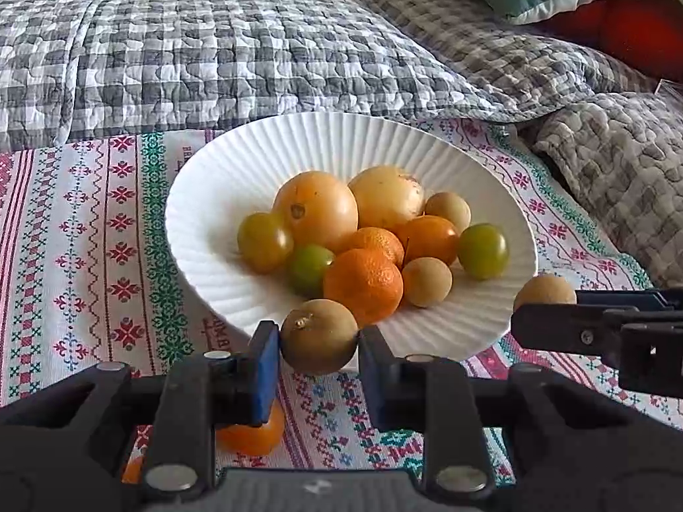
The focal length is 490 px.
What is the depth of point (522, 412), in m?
0.083
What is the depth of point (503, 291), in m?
0.247
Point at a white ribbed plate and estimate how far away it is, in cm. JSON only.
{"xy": [234, 177], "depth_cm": 30.4}
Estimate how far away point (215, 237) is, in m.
0.264
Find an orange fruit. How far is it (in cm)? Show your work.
Location: (363, 281)
Endpoints: (335, 259), (395, 309)
Span in pixels = sqrt((395 - 335)**2 + (309 - 259)**2) = 78 px
True span ~ 3.7 cm
Depth = focal length * true span / span in pixels = 490 * 3.7 / 78 = 23.2 cm
